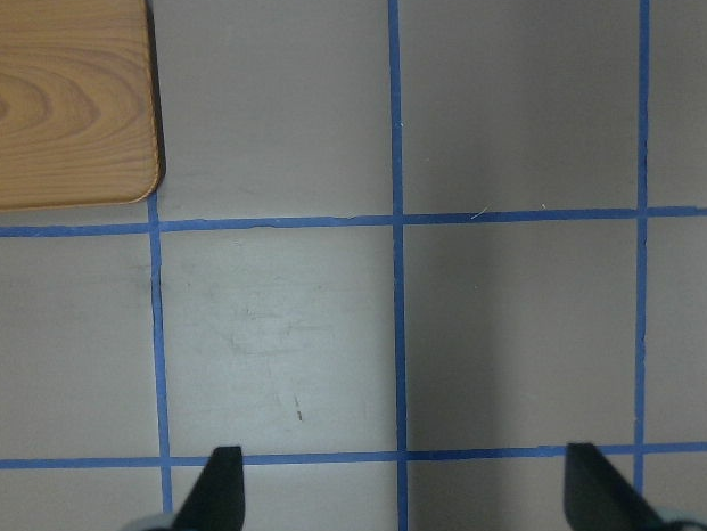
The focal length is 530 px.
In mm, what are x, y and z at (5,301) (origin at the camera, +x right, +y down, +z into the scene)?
(-348, 36, 529)

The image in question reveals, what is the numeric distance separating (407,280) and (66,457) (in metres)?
0.390

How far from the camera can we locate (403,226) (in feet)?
1.698

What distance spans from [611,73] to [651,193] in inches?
4.82

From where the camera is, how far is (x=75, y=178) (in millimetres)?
516

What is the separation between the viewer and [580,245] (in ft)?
1.692

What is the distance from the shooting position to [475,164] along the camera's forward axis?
0.512m

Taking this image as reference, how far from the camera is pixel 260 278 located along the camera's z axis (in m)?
0.524

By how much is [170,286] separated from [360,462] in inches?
10.23

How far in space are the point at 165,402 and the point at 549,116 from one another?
0.474 meters

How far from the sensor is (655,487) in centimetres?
53.1

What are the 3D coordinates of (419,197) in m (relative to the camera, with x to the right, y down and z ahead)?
(0.065, -0.066, 0.515)

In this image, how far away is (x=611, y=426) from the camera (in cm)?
52.7

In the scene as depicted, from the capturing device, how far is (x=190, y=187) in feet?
1.701

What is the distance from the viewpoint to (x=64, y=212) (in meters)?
0.522

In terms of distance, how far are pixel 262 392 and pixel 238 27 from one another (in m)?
0.357

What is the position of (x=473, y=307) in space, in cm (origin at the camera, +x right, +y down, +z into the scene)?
(11.9, 4.1, 52.2)

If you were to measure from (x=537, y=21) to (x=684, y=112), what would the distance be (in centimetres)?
16.9
